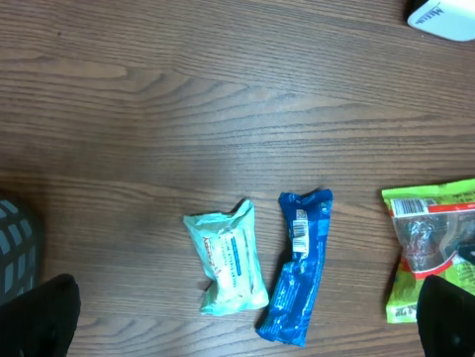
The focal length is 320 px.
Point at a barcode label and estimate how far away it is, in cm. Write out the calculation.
Location: (408, 207)
Endpoints: (392, 208), (427, 205)
Apparent span = sqrt((427 - 392)^2 + (208 - 205)^2) = 35 px
Actual span: about 4.4 cm
Distance = focal length * actual span / apparent span = 320 * 4.4 / 35 = 40.2 cm
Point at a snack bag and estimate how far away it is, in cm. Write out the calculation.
Location: (221, 231)
Endpoints: (218, 213), (237, 312)
Apparent span = sqrt((237 - 218)^2 + (312 - 213)^2) = 101 px
Actual span: about 11.4 cm
Distance = focal length * actual span / apparent span = 320 * 11.4 / 101 = 36.1 cm
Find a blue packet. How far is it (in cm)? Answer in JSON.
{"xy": [305, 208], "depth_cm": 36.4}
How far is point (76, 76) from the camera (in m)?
0.334
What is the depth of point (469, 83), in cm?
39.6
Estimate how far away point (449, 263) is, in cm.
40.0
